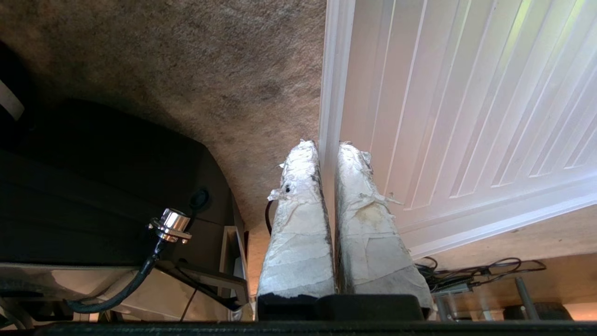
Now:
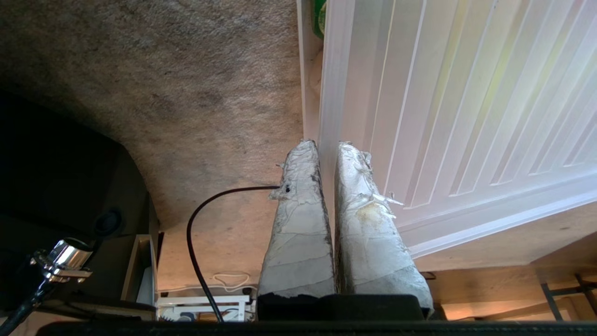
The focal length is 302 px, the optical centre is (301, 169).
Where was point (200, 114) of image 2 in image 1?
[263, 107]
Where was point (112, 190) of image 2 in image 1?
[200, 182]
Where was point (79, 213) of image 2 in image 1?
[177, 198]
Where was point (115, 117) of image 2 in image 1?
[196, 123]
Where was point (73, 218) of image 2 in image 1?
[174, 201]
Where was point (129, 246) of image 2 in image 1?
[219, 235]
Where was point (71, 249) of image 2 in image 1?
[174, 215]
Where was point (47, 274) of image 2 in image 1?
[161, 234]
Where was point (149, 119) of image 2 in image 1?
[223, 120]
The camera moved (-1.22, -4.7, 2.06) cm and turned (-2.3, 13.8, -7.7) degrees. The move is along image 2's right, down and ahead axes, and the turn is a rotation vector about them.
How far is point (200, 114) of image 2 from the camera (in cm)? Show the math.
In image 1: (263, 107)
Lens distortion: small
Corrected for the turn = (263, 107) rotated by (2.3, -13.8, 7.7) degrees = (195, 80)
Parallax in y = 80 - 114 = -34 px
Pixels from centre = 80 - 169 = -89 px
Depth = (focal length * move down - pixels from centre * move ahead) / parallax = (302 * (-4.7) - (-89) * 2.06) / (-34) = (-1419.4 - (-183.34)) / (-34) = -1236.06 / (-34) = 36.4 cm
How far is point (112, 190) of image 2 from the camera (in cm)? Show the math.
In image 1: (200, 182)
Lens distortion: small
Corrected for the turn = (200, 182) rotated by (2.3, -13.8, 7.7) degrees = (110, 150)
Parallax in y = 150 - 190 = -40 px
Pixels from centre = 150 - 169 = -19 px
Depth = (focal length * move down - pixels from centre * move ahead) / parallax = (302 * (-4.7) - (-19) * 2.06) / (-40) = (-1419.4 - (-39.14)) / (-40) = -1380.26 / (-40) = 34.5 cm
